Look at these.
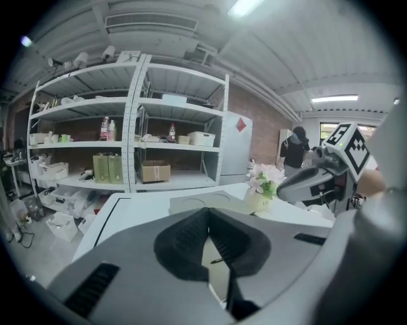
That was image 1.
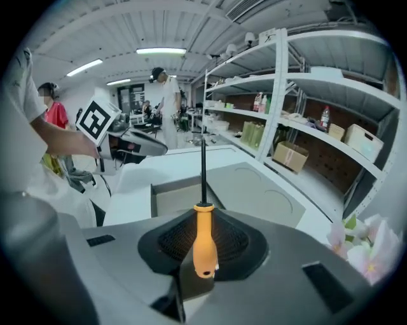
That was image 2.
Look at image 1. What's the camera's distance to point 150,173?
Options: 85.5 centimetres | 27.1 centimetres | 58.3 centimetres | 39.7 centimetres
85.5 centimetres
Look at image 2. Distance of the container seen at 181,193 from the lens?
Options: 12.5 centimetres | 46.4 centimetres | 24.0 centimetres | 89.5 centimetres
24.0 centimetres
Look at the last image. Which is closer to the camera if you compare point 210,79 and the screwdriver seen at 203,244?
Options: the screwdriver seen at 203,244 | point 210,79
the screwdriver seen at 203,244
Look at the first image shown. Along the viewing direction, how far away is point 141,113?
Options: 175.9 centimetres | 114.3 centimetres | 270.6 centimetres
114.3 centimetres
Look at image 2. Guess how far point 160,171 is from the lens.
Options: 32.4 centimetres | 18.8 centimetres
32.4 centimetres
